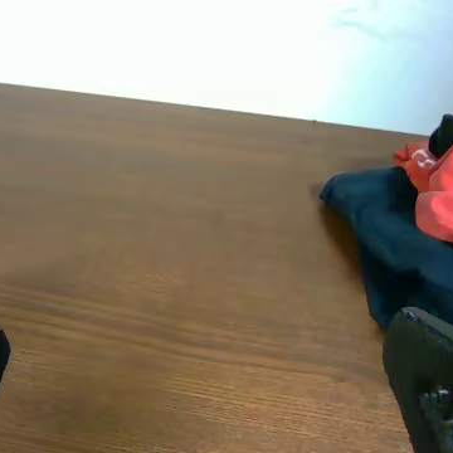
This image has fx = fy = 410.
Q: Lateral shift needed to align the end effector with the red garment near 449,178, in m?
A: 0.202m right
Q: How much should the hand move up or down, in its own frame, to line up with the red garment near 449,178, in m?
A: 0.028m down
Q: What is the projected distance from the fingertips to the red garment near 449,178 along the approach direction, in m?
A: 0.237m
